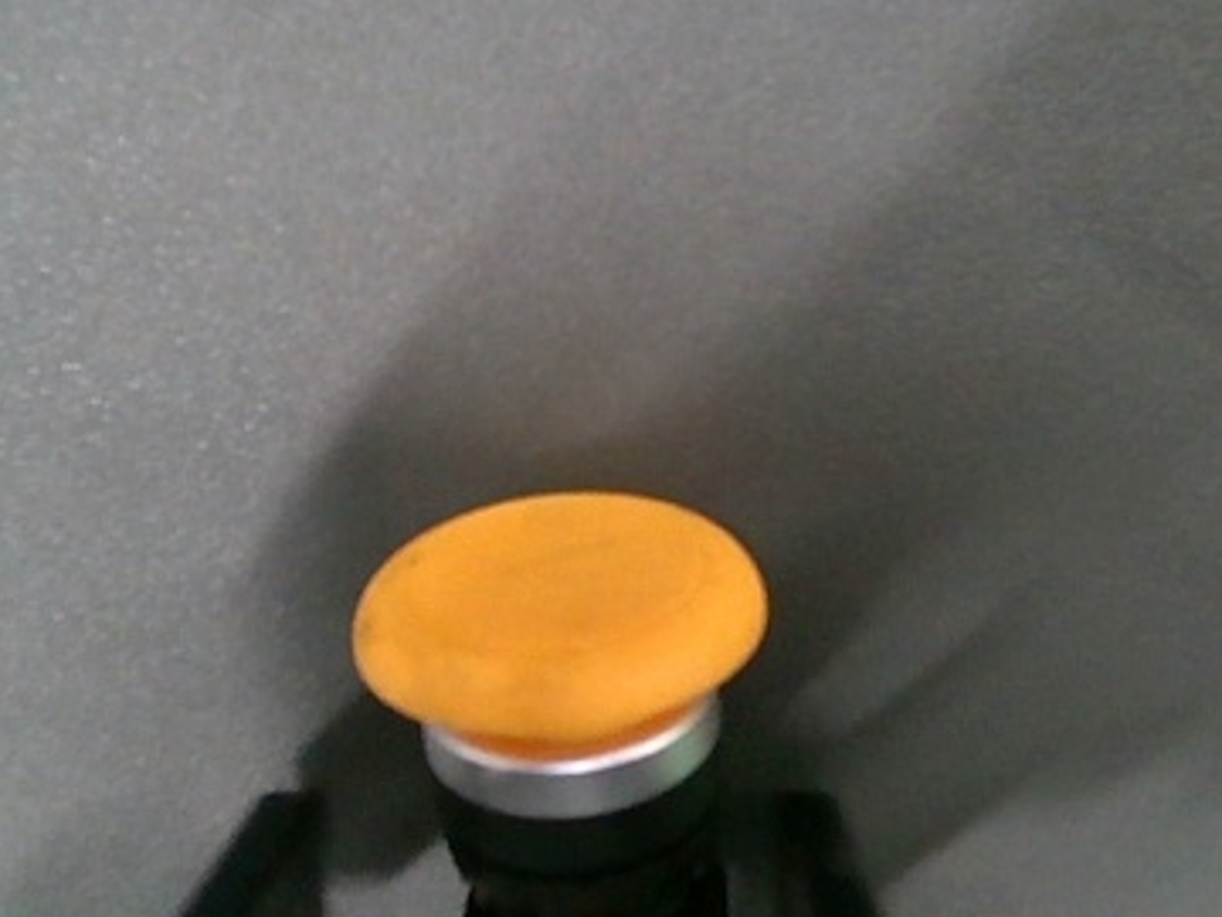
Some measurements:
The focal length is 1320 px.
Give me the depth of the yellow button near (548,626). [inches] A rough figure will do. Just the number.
5
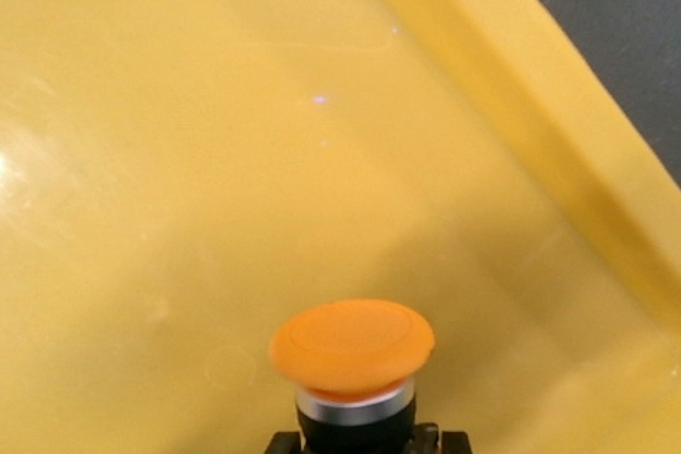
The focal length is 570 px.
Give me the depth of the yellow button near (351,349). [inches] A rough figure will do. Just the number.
5
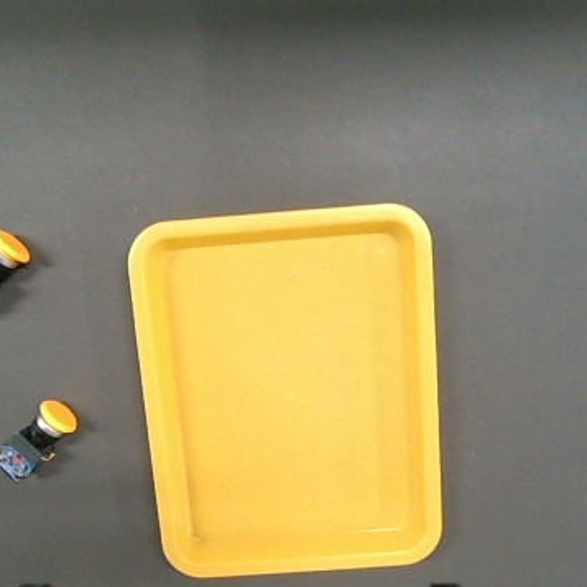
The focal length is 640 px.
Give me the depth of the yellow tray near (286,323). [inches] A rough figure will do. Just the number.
23
